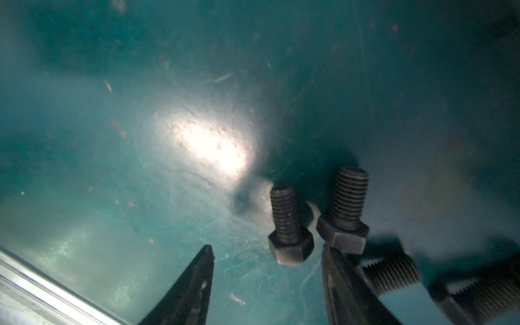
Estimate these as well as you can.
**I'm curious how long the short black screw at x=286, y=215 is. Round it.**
1 inch.

